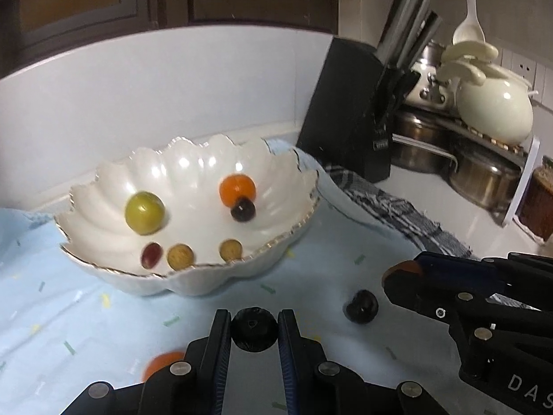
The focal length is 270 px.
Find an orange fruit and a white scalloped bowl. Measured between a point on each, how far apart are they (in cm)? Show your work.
Orange fruit: pixel (236, 187), depth ≈ 32.3 cm
White scalloped bowl: pixel (184, 173), depth ≈ 37.6 cm
Difference across the image ≈ 8.6 cm
Depth difference = 37.6 - 32.3 = 5.3 cm
Total distance = √(difference across the image² + depth difference²) = √(8.6² + 5.3²) = 10.1 cm
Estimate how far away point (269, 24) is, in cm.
39.8
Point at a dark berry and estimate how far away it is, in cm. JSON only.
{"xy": [243, 211], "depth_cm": 30.5}
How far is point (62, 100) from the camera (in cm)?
25.9
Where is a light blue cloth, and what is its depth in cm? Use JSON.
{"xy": [46, 329], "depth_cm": 20.1}
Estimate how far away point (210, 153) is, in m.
0.378
